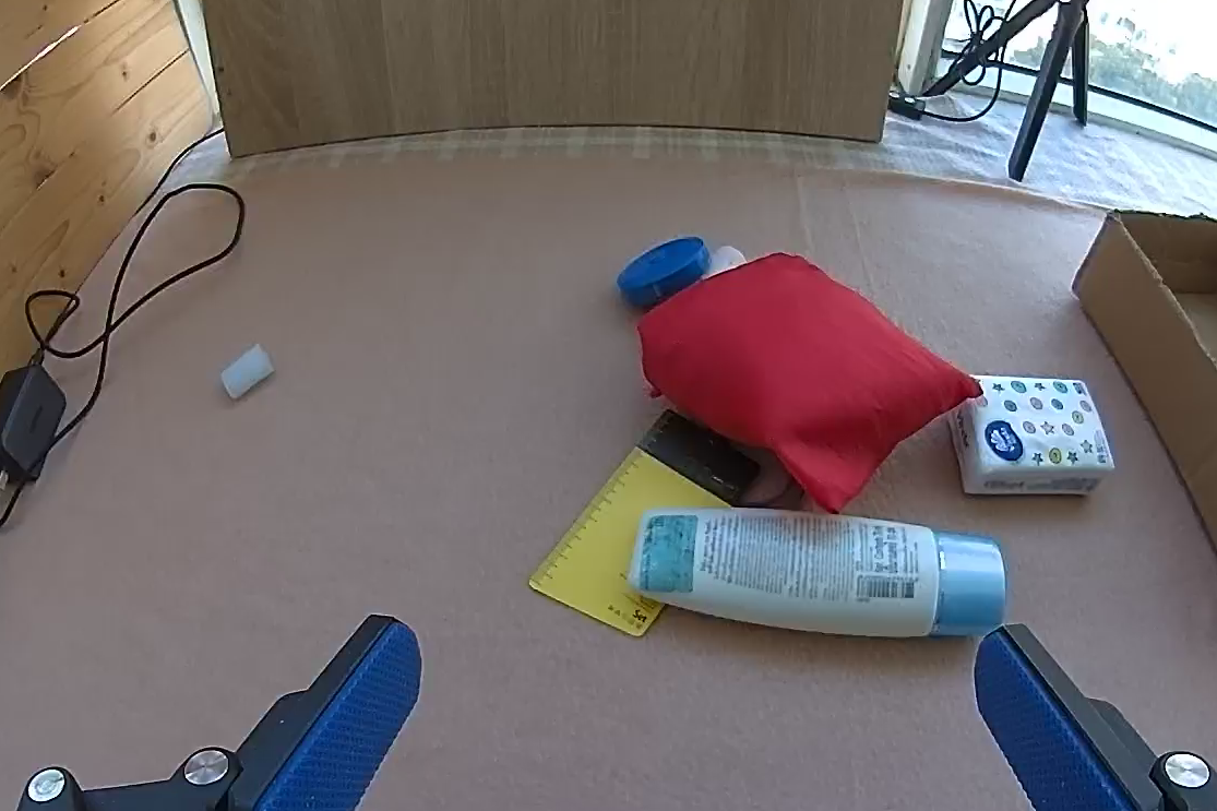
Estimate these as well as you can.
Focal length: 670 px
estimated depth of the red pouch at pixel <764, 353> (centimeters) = 26
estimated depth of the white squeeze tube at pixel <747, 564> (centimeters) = 24
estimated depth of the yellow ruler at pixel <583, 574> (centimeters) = 26
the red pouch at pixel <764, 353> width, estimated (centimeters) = 11
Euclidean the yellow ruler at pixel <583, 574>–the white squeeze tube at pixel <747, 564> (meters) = 0.07
